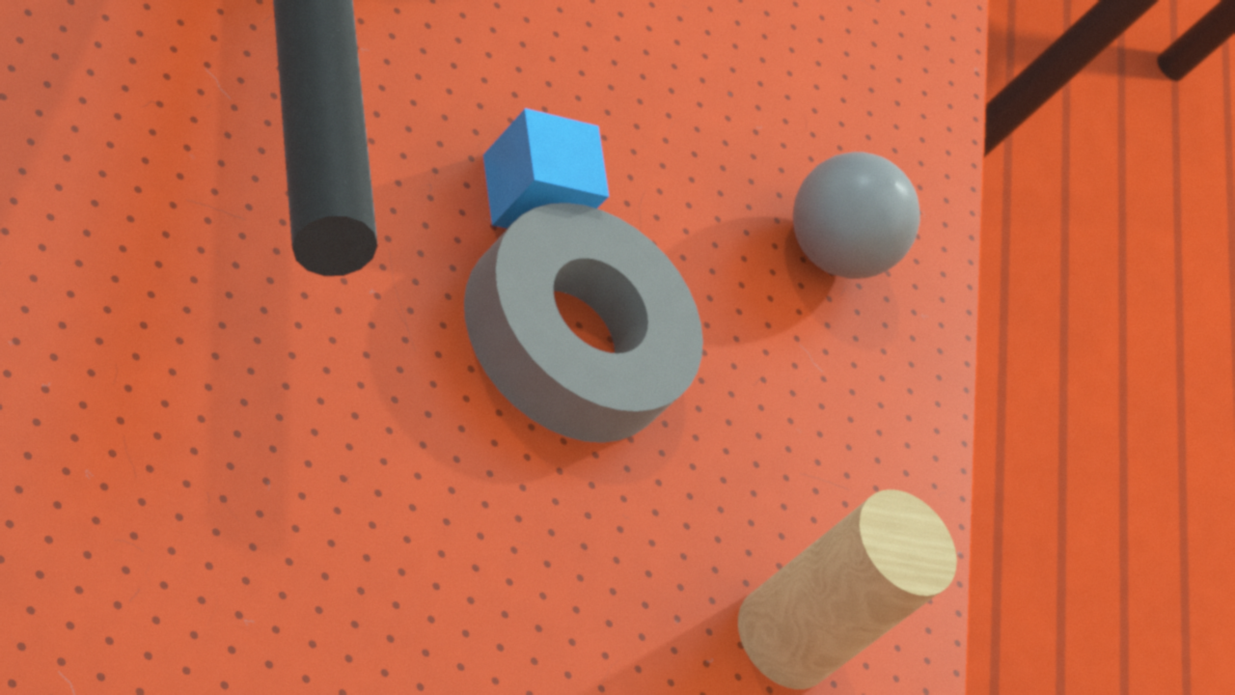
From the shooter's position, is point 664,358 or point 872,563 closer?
point 872,563

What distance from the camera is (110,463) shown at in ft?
2.655

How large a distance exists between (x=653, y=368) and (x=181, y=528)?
15.9 cm

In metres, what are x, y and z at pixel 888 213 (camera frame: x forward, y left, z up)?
(0.964, -0.083, 0.041)

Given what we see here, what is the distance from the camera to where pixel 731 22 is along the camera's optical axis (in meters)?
1.029

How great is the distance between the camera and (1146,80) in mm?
2542

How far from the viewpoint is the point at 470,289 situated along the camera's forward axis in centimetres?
90.2

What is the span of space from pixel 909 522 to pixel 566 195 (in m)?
0.143

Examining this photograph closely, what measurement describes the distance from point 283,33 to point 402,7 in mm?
110

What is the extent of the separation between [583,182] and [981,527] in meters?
1.294

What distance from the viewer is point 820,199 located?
3.172ft

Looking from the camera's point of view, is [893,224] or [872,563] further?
[893,224]

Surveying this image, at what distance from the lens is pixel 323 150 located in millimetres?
808

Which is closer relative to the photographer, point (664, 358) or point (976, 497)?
point (664, 358)

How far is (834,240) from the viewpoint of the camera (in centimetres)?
96.6

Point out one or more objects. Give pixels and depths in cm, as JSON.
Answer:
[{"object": "ball", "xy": [856, 215], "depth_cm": 96.2}]

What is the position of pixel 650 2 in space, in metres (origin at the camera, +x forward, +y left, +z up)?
(1.013, -0.011, 0.112)

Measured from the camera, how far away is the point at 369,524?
844mm
